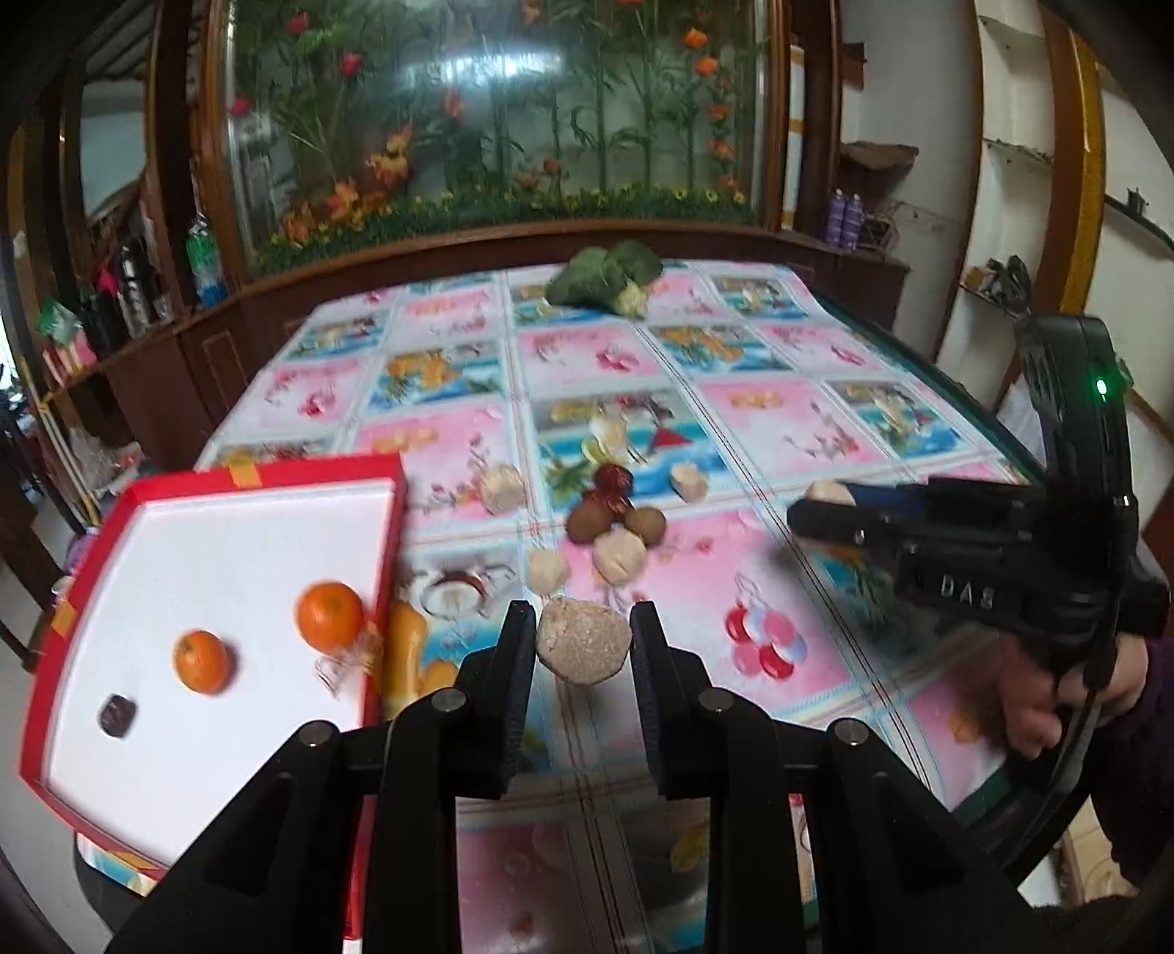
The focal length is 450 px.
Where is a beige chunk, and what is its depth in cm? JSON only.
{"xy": [585, 641], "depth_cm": 11.6}
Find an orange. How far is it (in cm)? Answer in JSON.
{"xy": [328, 614], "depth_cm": 17.5}
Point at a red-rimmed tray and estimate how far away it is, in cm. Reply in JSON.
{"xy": [221, 551], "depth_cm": 22.6}
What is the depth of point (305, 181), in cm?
92.6
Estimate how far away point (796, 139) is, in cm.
114.4
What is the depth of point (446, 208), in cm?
113.1
